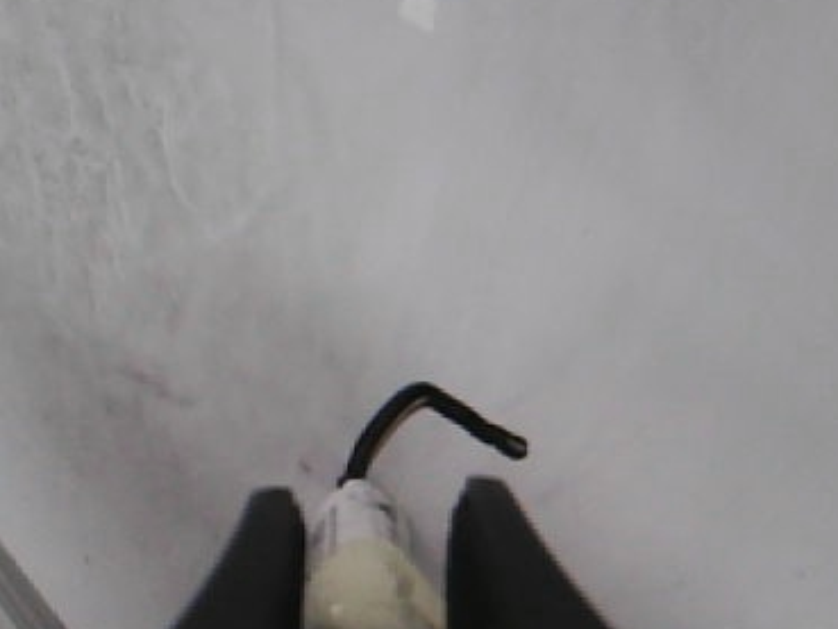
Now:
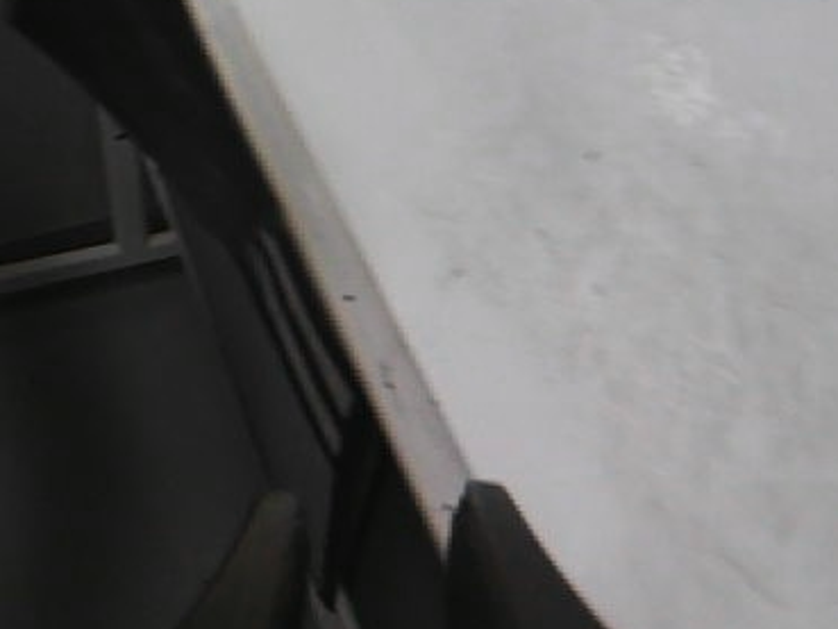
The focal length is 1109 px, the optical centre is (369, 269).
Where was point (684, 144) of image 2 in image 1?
out of view
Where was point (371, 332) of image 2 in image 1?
out of view
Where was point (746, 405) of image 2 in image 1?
[113, 189]
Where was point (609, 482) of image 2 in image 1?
[4, 329]
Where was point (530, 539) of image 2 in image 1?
on the gripper
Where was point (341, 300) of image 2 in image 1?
out of view
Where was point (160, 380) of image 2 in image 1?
out of view
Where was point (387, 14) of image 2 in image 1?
out of view
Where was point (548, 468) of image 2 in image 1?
out of view
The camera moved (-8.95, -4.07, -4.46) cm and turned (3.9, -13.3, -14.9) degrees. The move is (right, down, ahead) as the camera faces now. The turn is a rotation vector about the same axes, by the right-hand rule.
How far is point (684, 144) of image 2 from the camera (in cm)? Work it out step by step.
Match in image 1: out of view, so can't triangulate
Depth ≈ 30.7 cm
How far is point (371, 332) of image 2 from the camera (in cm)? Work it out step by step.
Match in image 1: out of view, so can't triangulate
Depth ≈ 36.0 cm
